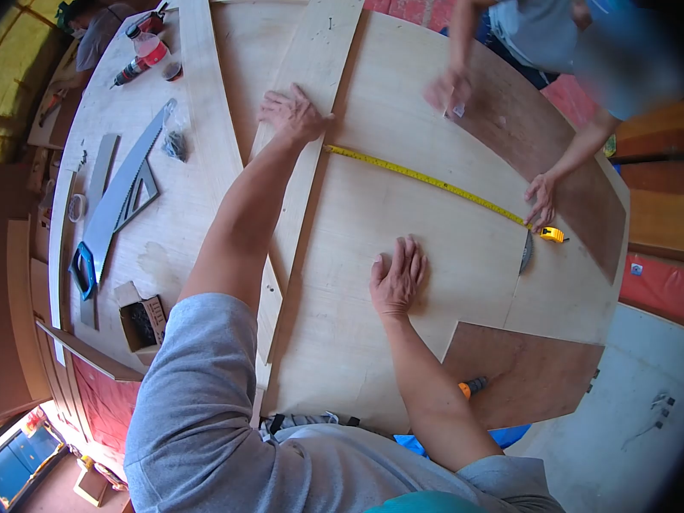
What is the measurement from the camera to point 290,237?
55.5 centimetres

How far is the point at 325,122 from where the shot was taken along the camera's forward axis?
48.2cm

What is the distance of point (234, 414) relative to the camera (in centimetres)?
17.1

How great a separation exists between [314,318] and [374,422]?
14.91 inches

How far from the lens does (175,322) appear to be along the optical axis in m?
0.21

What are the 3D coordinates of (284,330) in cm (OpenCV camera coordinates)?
(-13.5, 17.5, 59.6)

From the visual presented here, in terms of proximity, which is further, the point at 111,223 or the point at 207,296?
the point at 111,223

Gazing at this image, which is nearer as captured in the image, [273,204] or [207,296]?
[207,296]

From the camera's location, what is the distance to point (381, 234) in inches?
23.55

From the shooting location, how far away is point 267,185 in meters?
0.35

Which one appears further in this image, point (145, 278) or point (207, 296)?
point (145, 278)

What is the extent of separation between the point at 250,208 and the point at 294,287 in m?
0.29

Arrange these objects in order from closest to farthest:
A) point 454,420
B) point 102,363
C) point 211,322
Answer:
point 211,322, point 454,420, point 102,363

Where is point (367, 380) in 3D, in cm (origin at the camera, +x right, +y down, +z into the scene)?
(7.0, 32.3, 63.3)

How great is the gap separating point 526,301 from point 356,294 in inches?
21.46

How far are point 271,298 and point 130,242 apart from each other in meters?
0.42

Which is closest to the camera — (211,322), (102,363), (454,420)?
(211,322)

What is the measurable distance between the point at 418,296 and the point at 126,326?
2.482ft

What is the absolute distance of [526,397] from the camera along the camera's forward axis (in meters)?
0.71

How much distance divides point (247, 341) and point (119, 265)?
60.5 cm

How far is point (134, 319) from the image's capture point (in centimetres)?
50.9

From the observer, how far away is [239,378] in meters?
0.20

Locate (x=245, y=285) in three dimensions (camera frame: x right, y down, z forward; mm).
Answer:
(-98, 29, 258)
